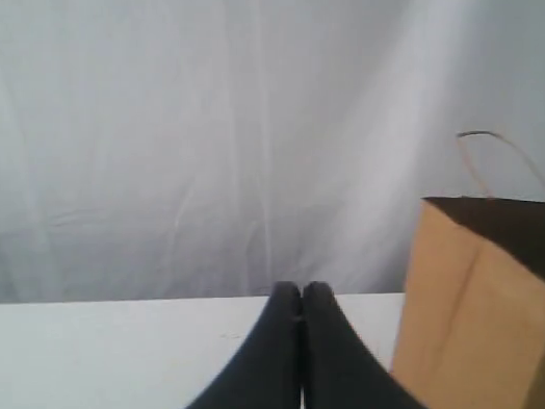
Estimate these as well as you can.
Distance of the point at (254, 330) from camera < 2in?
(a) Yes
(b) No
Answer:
b
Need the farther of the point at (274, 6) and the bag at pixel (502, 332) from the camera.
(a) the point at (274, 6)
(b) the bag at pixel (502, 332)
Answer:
a
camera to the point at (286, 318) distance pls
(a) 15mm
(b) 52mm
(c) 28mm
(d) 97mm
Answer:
d
